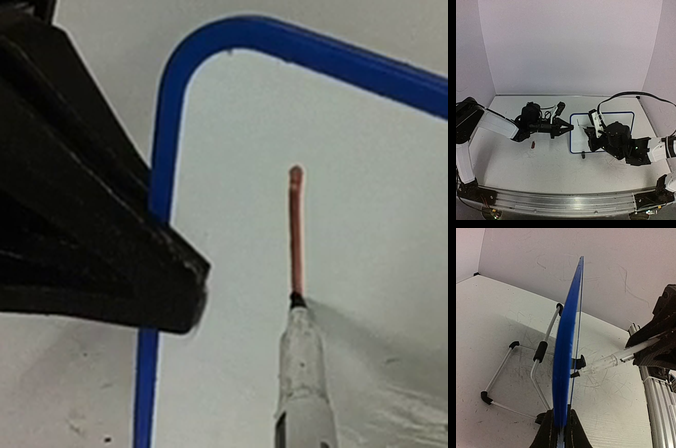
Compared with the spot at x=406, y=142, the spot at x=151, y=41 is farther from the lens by 37.8 centimetres.
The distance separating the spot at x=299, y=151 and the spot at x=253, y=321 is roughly 4.4 centimetres.
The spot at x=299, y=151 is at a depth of 13.3 centimetres.
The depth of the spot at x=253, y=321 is 15.8 centimetres.
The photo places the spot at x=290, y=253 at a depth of 14.5 centimetres.
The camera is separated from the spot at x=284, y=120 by 13.2 centimetres.
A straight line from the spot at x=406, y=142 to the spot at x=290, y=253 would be 3.6 centimetres long.
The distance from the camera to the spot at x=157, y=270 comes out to 15.4 centimetres.
